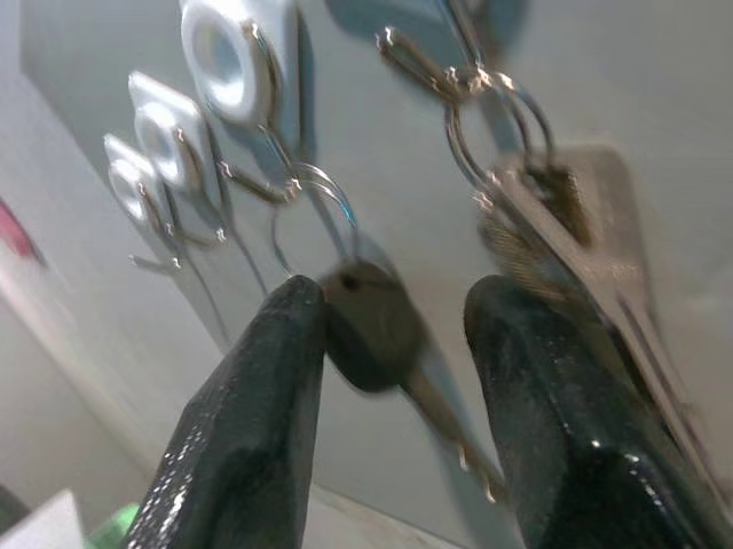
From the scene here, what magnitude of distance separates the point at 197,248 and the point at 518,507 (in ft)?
0.58

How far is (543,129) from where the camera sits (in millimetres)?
75

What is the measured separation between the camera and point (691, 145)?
0.210 ft

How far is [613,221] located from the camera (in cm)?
7.4

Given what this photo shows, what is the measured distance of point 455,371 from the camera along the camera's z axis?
0.12 m

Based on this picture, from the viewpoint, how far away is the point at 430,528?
0.645ft

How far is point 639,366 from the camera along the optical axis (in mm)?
79

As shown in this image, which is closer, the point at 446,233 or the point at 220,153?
the point at 446,233

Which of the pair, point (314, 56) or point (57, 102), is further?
point (57, 102)

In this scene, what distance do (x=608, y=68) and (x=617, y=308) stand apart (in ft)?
0.12

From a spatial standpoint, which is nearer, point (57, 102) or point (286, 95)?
point (286, 95)

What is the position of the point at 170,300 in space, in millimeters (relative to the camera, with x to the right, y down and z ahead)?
(-123, 21, 294)

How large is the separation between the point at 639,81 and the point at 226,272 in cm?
17.3

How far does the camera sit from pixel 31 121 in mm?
287

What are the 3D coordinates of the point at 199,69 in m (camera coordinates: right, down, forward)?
(-0.044, -0.052, 0.123)

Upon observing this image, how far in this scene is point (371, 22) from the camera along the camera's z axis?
0.09 metres

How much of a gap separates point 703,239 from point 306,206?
0.09 m
